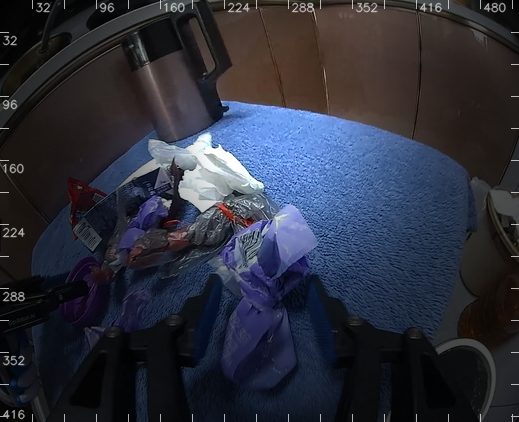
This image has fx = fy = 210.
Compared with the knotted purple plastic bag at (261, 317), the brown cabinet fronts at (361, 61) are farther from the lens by 522 mm.
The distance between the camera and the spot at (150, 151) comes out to 202 mm.
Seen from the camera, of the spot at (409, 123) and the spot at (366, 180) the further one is the spot at (409, 123).
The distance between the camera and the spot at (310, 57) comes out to 707 mm.
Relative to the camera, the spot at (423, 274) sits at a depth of 109 mm.
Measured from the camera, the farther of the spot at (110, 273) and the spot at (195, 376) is the spot at (110, 273).
